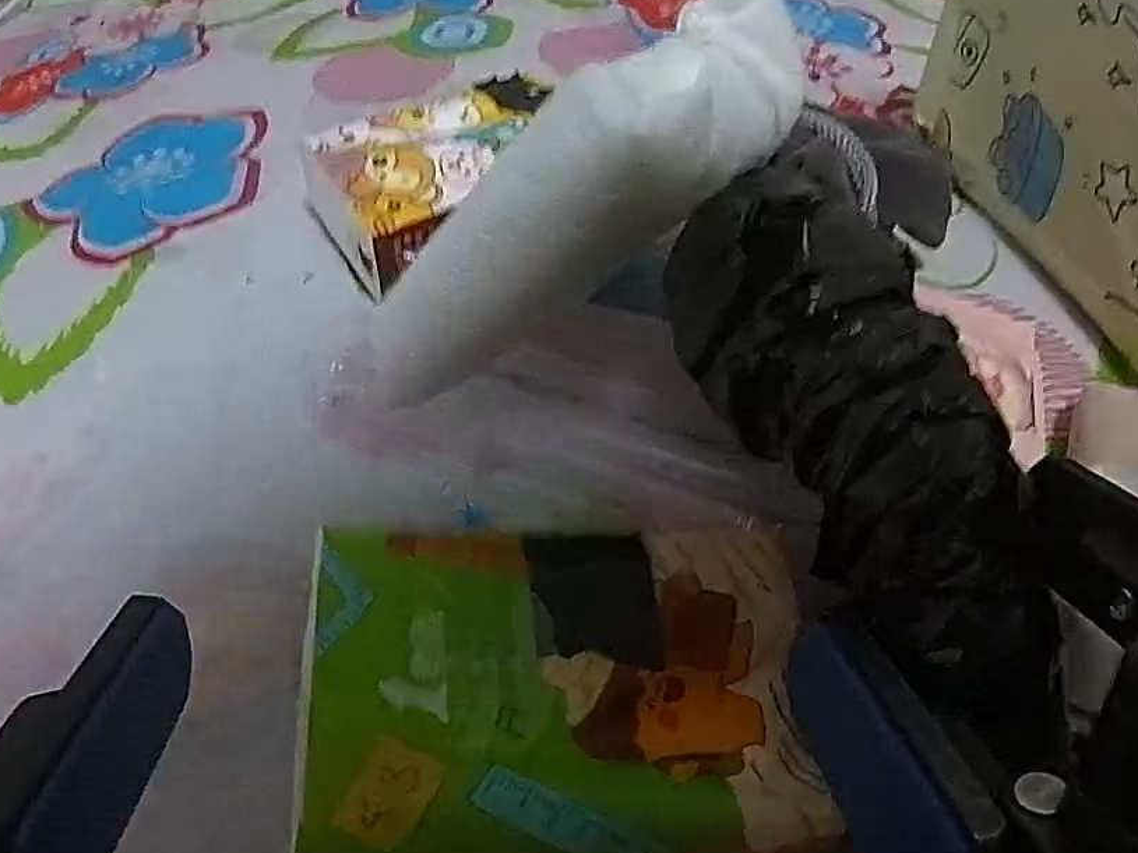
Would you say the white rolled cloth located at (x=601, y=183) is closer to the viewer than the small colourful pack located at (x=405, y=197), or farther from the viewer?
closer

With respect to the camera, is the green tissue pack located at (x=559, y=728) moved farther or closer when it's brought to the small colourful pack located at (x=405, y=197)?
farther

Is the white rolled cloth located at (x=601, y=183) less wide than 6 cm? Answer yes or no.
yes

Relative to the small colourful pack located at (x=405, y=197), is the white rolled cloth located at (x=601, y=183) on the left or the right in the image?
right

